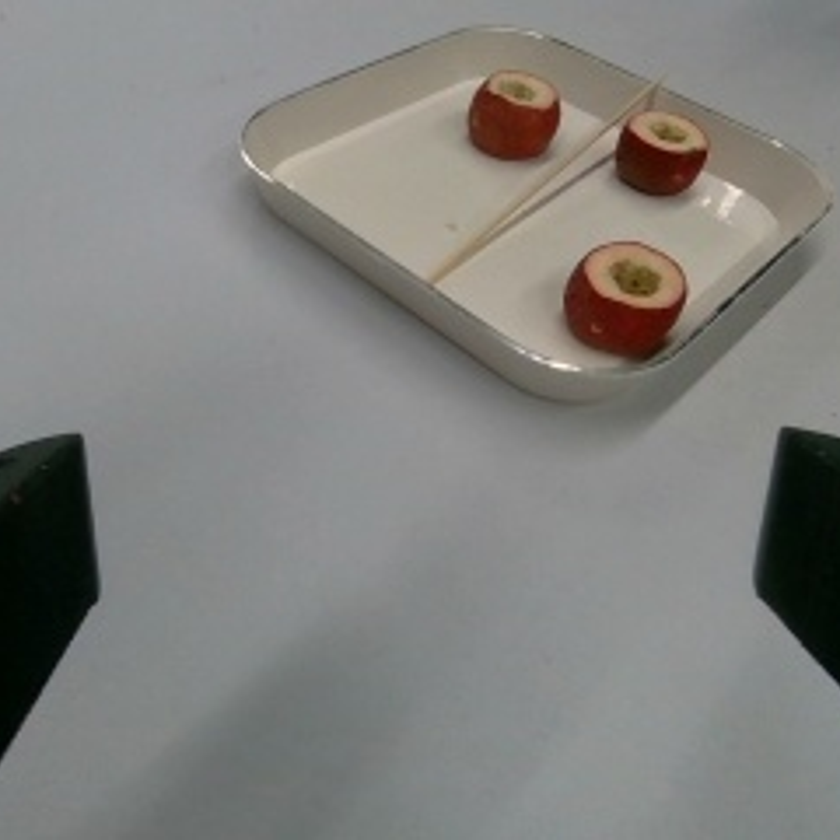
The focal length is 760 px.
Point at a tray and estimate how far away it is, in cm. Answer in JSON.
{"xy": [376, 180], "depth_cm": 25.2}
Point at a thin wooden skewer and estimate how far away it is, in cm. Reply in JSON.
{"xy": [519, 211], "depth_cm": 24.5}
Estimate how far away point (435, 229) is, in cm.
23.6
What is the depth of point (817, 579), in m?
0.08
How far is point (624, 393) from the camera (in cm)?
20.0
